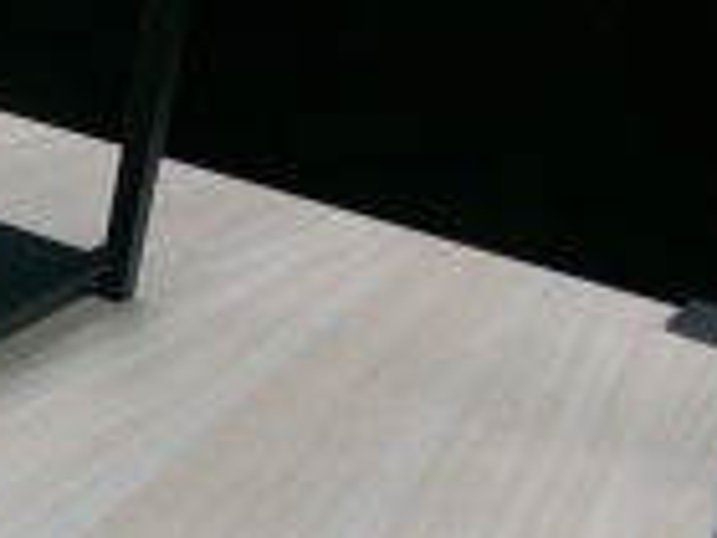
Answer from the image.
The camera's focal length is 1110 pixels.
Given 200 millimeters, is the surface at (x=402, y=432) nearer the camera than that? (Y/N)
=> N
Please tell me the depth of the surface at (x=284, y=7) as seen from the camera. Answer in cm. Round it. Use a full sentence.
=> The distance between the lens and the surface at (x=284, y=7) is 112 centimeters.
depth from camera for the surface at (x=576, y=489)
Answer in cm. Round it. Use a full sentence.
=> The camera sees the surface at (x=576, y=489) at a depth of 31 centimeters.
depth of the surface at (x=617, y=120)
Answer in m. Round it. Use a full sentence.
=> The camera sees the surface at (x=617, y=120) at a depth of 1.05 meters.
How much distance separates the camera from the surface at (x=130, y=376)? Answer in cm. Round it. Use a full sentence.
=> The range from the camera to the surface at (x=130, y=376) is 30 centimeters.
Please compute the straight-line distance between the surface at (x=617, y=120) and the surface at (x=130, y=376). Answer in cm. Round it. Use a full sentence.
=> The estimated distance from the surface at (x=130, y=376) to the surface at (x=617, y=120) is 81 centimeters.
